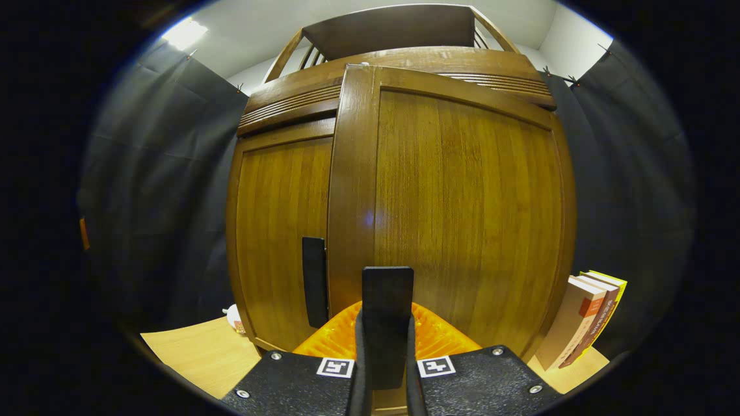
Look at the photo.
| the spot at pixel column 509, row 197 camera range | 16.0 centimetres. |
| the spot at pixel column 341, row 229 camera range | 15.1 centimetres. |
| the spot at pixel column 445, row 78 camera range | 15.4 centimetres. |
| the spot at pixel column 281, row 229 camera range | 30.4 centimetres. |
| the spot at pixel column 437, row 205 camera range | 15.7 centimetres. |
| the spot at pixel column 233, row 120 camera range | 98.3 centimetres. |
